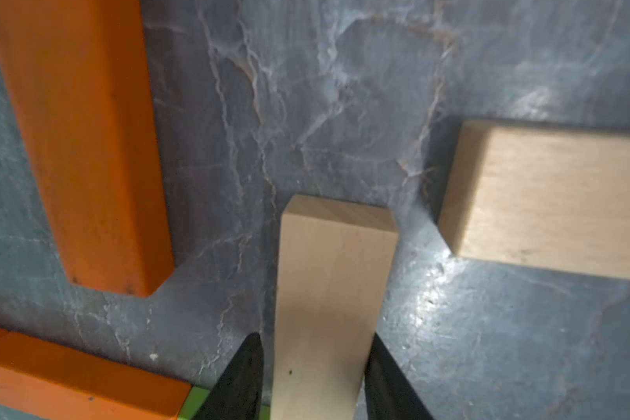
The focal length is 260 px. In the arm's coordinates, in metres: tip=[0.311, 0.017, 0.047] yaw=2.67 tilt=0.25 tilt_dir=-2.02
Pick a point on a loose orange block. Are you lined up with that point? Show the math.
Loose orange block: at (79, 139)
Spot straight below the gripper: (316, 353)
Offset right in the image ≈ -0.067 m
Offset up in the image ≈ 0.070 m
Image right, in the arm's axes = (cos(yaw), sin(yaw)) = (cos(2.67), sin(2.67)) = (-0.891, 0.454)
Image up, in the arm's axes = (-sin(yaw), cos(yaw)) = (-0.454, -0.891)
Move = offset right × image right + offset up × image up = -0.067 × (-0.891, 0.454) + 0.070 × (-0.454, -0.891) = (0.028, -0.093) m
Target = tip + move = (0.311, 0.017) + (0.028, -0.093) = (0.339, -0.076) m
Distance to move = √(0.028² + (-0.093)²) = 0.097 m
Lined up (within 0.02 m)? 0.097 ≥ 0.02, so no
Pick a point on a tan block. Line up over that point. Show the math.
Tan block: at (335, 280)
Spot straight below the gripper: (316, 353)
Offset right in the image ≈ 0.005 m
Offset up in the image ≈ 0.035 m
Image right, in the arm's axes = (cos(yaw), sin(yaw)) = (cos(2.67), sin(2.67)) = (-0.891, 0.454)
Image up, in the arm's axes = (-sin(yaw), cos(yaw)) = (-0.454, -0.891)
Move = offset right × image right + offset up × image up = 0.005 × (-0.891, 0.454) + 0.035 × (-0.454, -0.891) = (-0.020, -0.029) m
Target = tip + move = (0.311, 0.017) + (-0.020, -0.029) = (0.291, -0.012) m
Distance to move = √((-0.020)² + (-0.029)²) = 0.035 m
Lined up already (within 0.02 m)? 0.035 ≥ 0.02, so no
